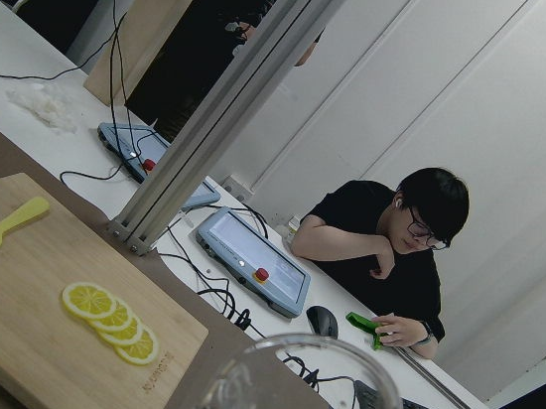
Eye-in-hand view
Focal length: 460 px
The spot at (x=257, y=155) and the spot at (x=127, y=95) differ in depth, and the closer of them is the spot at (x=127, y=95).
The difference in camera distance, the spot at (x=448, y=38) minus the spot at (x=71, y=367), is 1.84 meters.
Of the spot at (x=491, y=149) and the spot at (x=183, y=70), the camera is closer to the spot at (x=183, y=70).
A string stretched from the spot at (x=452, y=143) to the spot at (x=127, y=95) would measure 1.75 meters.
